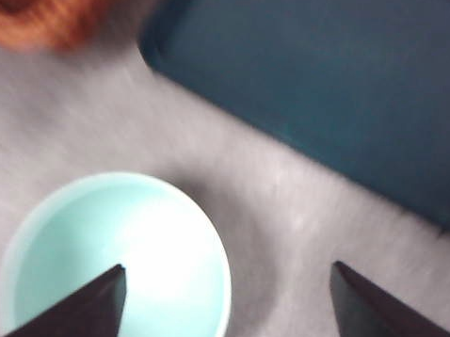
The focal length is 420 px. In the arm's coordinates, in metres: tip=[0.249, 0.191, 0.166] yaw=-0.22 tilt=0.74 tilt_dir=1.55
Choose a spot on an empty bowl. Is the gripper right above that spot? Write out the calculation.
Empty bowl: at (159, 275)
Going straight down, the gripper lands at: (269, 304)
Error right in the image: about -0.070 m
Error up in the image: about 0.018 m
Image right, in the arm's axes = (cos(yaw), sin(yaw)) = (cos(-0.22), sin(-0.22)) = (0.976, -0.218)
Image up, in the arm's axes = (-sin(yaw), cos(yaw)) = (0.218, 0.976)
Move = error right * image right + error up * image up = -0.070 * (0.976, -0.218) + 0.018 * (0.218, 0.976) = (-0.064, 0.033) m
Target = tip + move = (0.249, 0.191) + (-0.064, 0.033) = (0.185, 0.224) m
Length of the move = sqrt((-0.064)^2 + 0.033^2) = 0.072 m
Lined up (within 0.02 m)? 0.072 >= 0.02, so no
